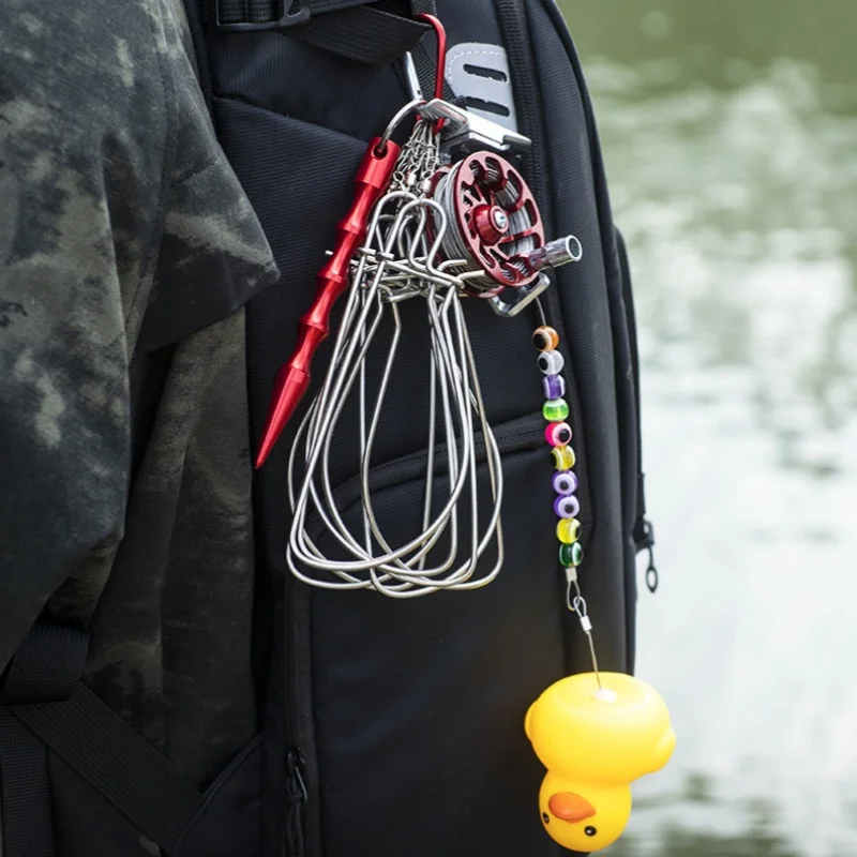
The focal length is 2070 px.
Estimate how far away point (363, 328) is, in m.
0.844
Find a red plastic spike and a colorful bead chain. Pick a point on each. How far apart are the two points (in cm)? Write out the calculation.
Red plastic spike: pixel (327, 292), depth ≈ 82.0 cm
Colorful bead chain: pixel (560, 447), depth ≈ 90.7 cm
Difference across the image ≈ 11.6 cm
Depth difference = 90.7 − 82.0 = 8.7 cm
Distance = √(difference across the image² + depth difference²) = √(11.6² + 8.7²) = 14.5 cm
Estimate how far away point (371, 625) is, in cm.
88.7
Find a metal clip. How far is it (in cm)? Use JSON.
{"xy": [471, 131], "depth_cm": 85.0}
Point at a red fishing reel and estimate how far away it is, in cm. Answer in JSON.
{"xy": [490, 222], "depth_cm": 83.6}
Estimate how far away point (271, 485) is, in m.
0.858
